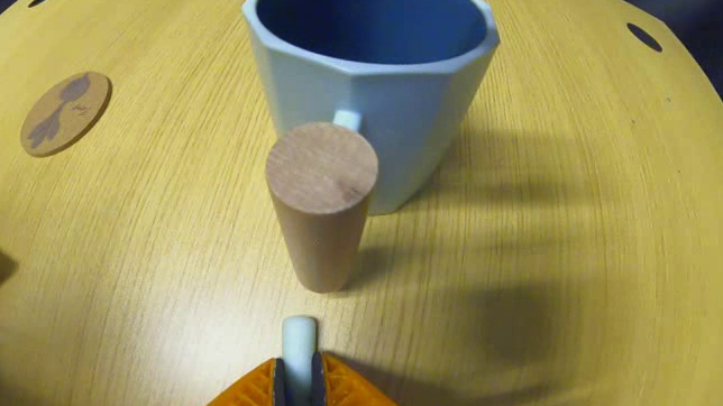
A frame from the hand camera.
Prompt: Check: the wooden table near (588, 277) nearer than 84 mm to camera? Return a boolean.
Response: False

Prompt: Along the viewing direction, how far away is the spot at pixel (521, 156)? Give it in mm.
Response: Approximately 195 mm.

Prompt: Could you estimate how far the thin pale toothbrush near (298, 344) is from the camera? Give it in mm.
Response: Approximately 136 mm.

Prompt: I need the actual distance from the thin pale toothbrush near (298, 344) to the wooden table near (588, 277), not the on-screen one. Give it in mm.
Response: Approximately 157 mm.

Prompt: Could you estimate how far the round brown coaster near (65, 112) is from the camera? Give it in mm.
Response: Approximately 184 mm.

